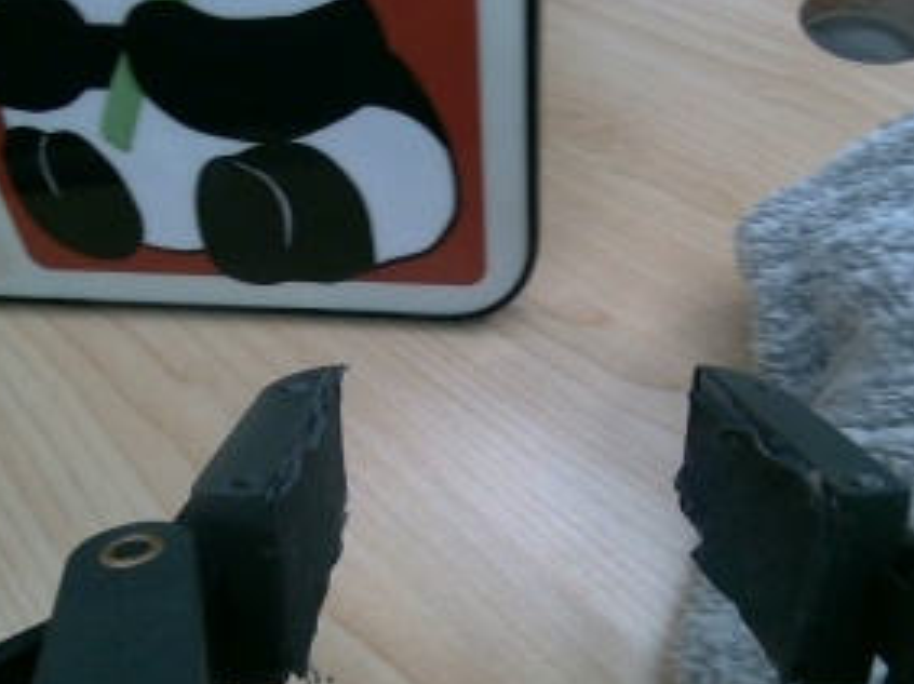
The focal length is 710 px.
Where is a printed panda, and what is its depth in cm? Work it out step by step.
Location: (218, 115)
Edge pixels: (8, 139), (445, 139)
Apparent size = 445 - 8 = 437 px
Physical size ≈ 11.9 cm
Distance = focal length * physical size / apparent size = 710 * 11.9 / 437 = 19.3 cm
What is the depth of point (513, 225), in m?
0.19
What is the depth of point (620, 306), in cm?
20.6
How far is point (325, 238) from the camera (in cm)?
19.8
